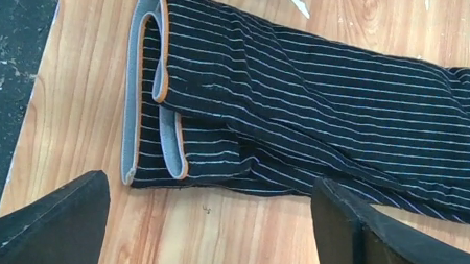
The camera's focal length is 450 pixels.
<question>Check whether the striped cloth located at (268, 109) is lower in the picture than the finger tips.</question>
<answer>no</answer>
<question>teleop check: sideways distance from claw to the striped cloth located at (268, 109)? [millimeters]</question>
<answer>24 right</answer>
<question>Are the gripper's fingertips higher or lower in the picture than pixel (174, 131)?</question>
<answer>lower</answer>
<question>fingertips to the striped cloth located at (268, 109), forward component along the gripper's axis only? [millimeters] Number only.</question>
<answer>49</answer>
